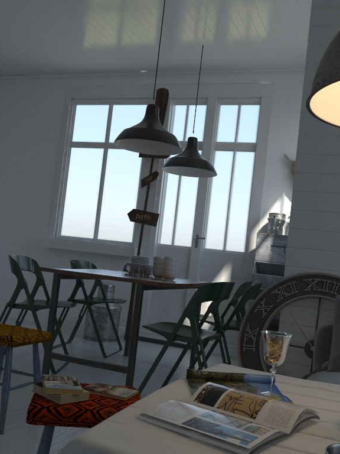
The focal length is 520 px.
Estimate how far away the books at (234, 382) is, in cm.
165.9
